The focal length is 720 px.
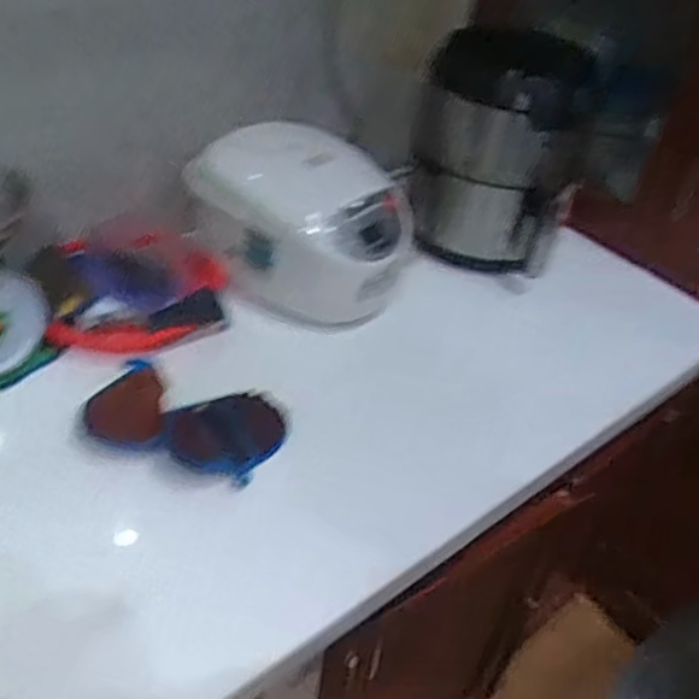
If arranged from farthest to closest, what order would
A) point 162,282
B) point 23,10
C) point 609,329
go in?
point 609,329, point 162,282, point 23,10

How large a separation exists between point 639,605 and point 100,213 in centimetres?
119.1

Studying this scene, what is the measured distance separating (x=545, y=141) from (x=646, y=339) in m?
0.44

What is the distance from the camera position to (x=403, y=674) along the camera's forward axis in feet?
4.29

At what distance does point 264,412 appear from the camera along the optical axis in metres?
0.85

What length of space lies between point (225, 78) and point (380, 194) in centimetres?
28.6

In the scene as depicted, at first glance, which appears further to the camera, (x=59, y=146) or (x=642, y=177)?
(x=642, y=177)

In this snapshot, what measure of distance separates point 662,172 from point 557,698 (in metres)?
0.97

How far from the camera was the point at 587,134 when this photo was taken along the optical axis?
105.7 cm

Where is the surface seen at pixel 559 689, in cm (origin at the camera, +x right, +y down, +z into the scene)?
(39.9, 64.6, 136.0)

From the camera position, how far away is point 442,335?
3.716 feet

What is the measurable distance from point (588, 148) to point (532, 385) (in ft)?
1.33

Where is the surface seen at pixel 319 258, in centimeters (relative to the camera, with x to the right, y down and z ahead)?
(-3.9, -12.2, 95.8)

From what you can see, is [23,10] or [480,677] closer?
[23,10]

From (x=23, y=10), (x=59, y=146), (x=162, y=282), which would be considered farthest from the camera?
(x=162, y=282)

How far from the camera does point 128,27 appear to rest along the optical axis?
35.38 inches

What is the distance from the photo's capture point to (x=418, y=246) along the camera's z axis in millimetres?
1039

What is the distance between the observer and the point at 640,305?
121.9 cm

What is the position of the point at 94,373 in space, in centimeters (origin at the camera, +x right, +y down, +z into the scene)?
(-32.6, 3.0, 91.7)

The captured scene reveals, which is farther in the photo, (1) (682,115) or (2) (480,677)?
(2) (480,677)

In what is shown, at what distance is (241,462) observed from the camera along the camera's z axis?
2.796 ft

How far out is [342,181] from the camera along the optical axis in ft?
3.19

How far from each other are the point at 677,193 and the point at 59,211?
0.94 meters
